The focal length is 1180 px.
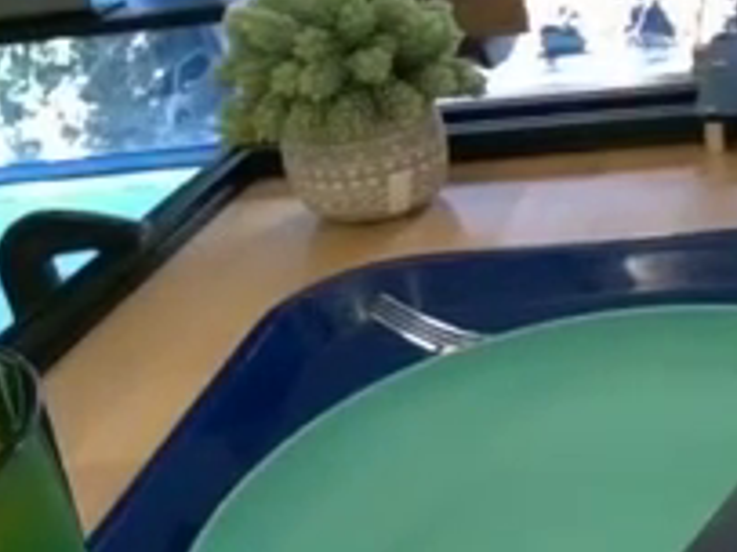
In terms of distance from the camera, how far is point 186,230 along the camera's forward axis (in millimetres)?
728

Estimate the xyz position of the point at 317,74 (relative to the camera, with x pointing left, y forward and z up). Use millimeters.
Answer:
(22, 645, 105)

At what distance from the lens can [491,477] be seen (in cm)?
40.4

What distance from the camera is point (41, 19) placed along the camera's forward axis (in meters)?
1.998

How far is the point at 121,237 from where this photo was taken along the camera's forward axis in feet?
2.263

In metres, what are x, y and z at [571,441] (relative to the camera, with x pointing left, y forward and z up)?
(-0.071, 0.409, -0.058)

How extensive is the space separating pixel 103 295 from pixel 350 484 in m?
0.274

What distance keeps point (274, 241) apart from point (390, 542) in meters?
0.341

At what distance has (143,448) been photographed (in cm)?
50.7

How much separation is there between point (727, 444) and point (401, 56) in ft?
1.108

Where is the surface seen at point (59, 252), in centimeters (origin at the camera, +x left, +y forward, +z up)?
(16.1, 70.4, 1.2)

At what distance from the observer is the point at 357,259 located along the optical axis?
64.9 cm

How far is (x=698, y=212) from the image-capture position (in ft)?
2.033

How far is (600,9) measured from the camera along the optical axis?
2.892 meters

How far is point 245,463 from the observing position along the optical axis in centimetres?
46.8
